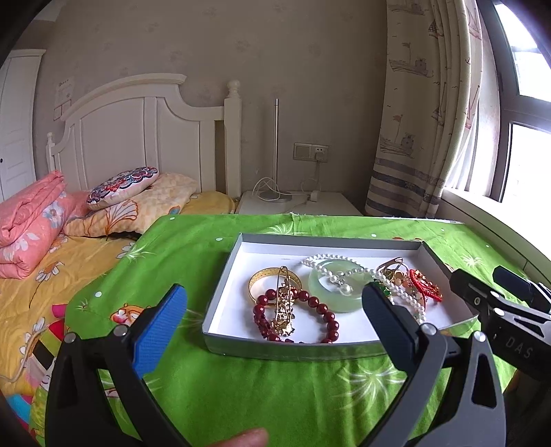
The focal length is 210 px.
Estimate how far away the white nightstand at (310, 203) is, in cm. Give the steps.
Real size ≈ 51.3 cm
Edge pixels: (239, 202), (351, 204)
Apparent size = √((351 − 239)² + (204 − 202)²) = 112 px
Depth = focal length × real size / apparent size = 210 × 51.3 / 112 = 96.2 cm
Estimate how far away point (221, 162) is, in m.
0.993
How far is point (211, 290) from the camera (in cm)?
23.0
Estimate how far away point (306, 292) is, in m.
0.211
